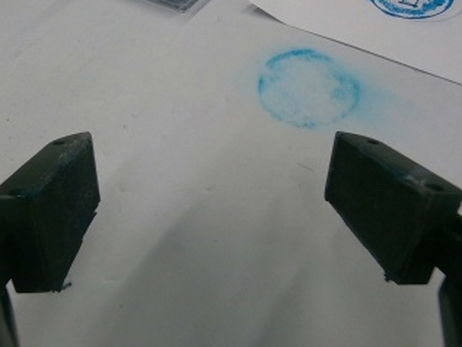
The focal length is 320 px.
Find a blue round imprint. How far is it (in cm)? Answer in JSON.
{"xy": [309, 92], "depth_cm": 14.6}
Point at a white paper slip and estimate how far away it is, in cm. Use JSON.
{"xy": [437, 34], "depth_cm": 15.3}
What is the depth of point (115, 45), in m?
0.182
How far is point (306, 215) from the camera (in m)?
0.118
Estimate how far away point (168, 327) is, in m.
0.105
